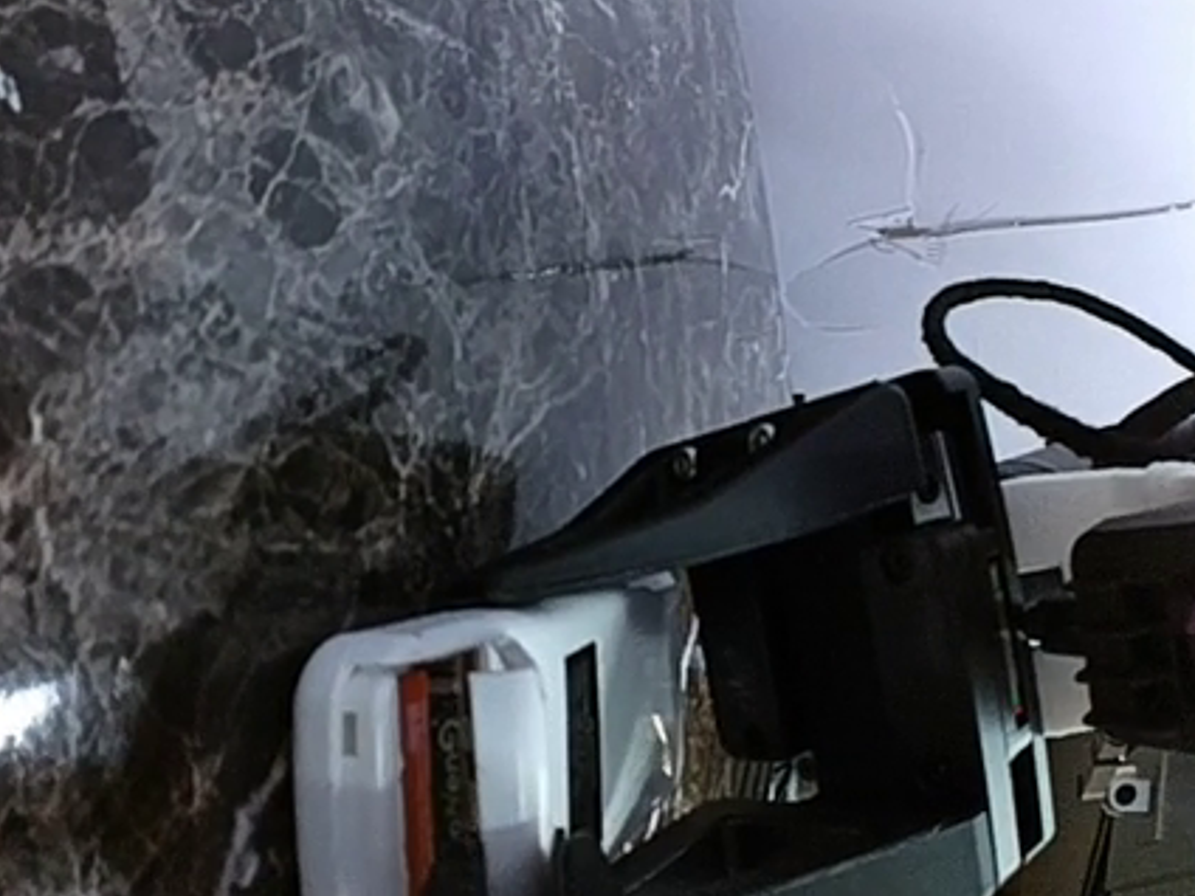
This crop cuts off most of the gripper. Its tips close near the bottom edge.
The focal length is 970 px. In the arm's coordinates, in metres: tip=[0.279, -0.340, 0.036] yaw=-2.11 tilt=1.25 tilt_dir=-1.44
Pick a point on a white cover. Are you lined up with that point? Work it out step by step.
White cover: at (522, 773)
Spot straight below the gripper: (361, 853)
Gap right in the picture ≈ -0.003 m
Gap up in the picture ≈ 0.012 m
Picture right, in the arm's axes = (cos(yaw), sin(yaw)) = (cos(-2.11), sin(-2.11)) = (-0.513, -0.858)
Picture up, in the arm's axes = (-sin(yaw), cos(yaw)) = (0.858, -0.513)
Move = gap right × picture right + gap up × picture up = -0.003 × (-0.513, -0.858) + 0.012 × (0.858, -0.513) = (0.012, -0.004) m
Target = tip + move = (0.279, -0.340) + (0.012, -0.004) = (0.291, -0.344) m
Length of the move = √(0.012² + (-0.004)²) = 0.013 m
Lined up (within 0.02 m)? 0.013 < 0.02, so yes
